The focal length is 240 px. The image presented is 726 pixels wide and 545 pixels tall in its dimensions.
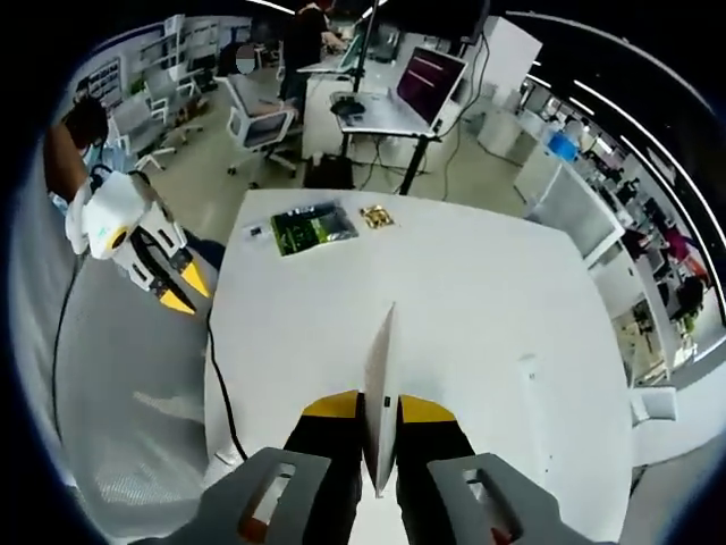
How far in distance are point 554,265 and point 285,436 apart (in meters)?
0.826

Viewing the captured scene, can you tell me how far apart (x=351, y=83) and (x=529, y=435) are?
1.936 m

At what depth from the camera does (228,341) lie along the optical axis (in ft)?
1.011

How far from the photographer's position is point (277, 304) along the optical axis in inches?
14.17

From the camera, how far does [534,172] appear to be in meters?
2.149

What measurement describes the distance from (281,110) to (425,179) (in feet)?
4.499

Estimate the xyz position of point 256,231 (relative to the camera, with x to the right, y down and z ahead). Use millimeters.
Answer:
(-238, -106, 423)

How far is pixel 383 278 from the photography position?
434mm

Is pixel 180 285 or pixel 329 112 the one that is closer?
pixel 180 285

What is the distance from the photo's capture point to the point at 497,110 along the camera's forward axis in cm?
253.7

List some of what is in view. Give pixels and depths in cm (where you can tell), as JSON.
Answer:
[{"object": "white tube", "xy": [383, 363]}, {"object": "white table", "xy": [489, 295], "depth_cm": 47.6}, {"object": "green packet", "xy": [309, 225], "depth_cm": 45.6}]

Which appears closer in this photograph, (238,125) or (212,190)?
(238,125)

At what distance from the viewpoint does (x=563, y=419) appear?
1.170ft

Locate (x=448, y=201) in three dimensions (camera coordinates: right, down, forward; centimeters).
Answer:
(60.3, -71.2, 190.4)

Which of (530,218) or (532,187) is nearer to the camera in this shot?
(530,218)

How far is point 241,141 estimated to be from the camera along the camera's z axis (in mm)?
1127

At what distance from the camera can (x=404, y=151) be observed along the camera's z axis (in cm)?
185.8

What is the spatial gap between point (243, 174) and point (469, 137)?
3320mm
